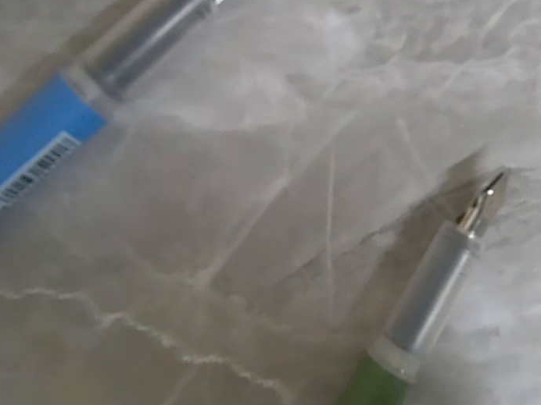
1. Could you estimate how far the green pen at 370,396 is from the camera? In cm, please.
10.2
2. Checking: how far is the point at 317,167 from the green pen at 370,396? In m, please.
0.046
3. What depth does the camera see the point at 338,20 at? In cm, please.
11.5
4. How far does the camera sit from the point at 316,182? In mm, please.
114
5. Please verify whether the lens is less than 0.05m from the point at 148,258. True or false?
False
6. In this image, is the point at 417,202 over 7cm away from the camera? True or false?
True
